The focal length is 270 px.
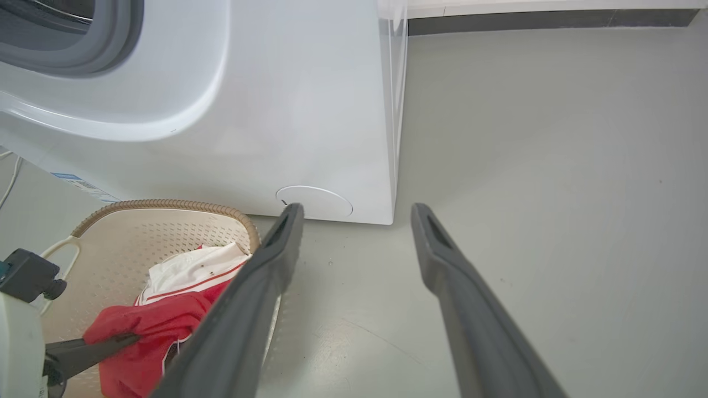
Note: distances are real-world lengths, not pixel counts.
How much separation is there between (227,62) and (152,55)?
3.59 inches

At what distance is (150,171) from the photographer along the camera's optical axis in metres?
0.39

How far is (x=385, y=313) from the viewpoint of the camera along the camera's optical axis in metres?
0.40

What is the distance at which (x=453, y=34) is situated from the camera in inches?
28.48

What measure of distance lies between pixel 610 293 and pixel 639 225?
130 mm

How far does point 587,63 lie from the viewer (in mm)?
589

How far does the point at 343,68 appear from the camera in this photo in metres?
0.20

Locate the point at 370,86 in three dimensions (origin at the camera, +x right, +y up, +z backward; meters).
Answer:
(0.015, 0.084, -0.210)

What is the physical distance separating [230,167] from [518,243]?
17.17 inches

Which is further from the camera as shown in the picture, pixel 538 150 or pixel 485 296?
pixel 538 150

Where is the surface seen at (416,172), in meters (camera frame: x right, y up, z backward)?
(0.124, 0.043, -0.520)

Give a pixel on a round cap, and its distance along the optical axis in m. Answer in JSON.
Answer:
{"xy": [315, 200], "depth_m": 0.394}

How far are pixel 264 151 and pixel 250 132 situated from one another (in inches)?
1.18

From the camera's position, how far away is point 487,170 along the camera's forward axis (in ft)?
1.63

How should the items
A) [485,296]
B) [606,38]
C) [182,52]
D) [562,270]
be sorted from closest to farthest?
[485,296], [182,52], [562,270], [606,38]

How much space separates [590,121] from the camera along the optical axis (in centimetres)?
51.3

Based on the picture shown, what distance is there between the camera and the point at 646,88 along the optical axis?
530 mm

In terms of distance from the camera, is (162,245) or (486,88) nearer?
(162,245)
